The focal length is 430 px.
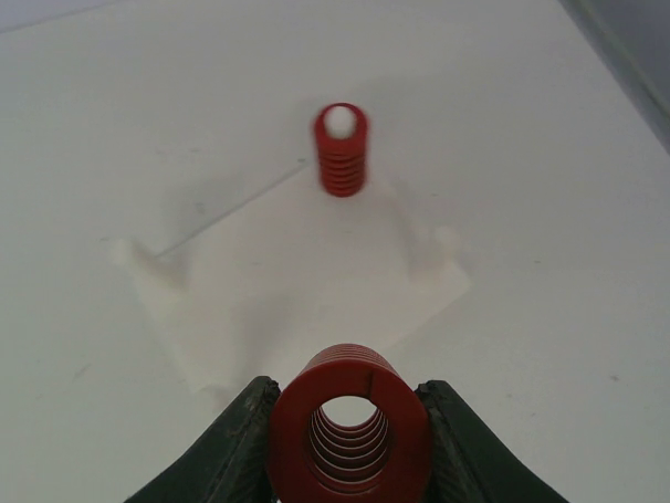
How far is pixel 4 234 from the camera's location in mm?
284

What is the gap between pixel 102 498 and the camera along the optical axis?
22.6cm

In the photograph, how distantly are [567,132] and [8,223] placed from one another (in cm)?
38.7

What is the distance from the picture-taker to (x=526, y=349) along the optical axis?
24.8cm

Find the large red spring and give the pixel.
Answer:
(351, 436)

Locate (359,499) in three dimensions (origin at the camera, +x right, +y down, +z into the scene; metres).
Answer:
(0.004, 0.042, 0.073)

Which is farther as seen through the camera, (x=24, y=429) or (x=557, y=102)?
(x=557, y=102)

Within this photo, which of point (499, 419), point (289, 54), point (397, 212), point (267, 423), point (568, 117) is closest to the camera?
point (267, 423)

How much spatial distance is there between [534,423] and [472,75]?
0.242 meters

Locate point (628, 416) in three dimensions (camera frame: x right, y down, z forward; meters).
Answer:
(0.161, 0.091, 0.234)

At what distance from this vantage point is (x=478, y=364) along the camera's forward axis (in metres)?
0.246

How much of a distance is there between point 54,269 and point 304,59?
0.229 metres

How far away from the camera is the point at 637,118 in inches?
11.97

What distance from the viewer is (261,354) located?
0.779ft

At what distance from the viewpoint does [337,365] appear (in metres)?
0.076

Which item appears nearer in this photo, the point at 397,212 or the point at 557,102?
the point at 397,212

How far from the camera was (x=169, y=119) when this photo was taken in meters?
0.314

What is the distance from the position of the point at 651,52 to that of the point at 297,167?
0.988 feet
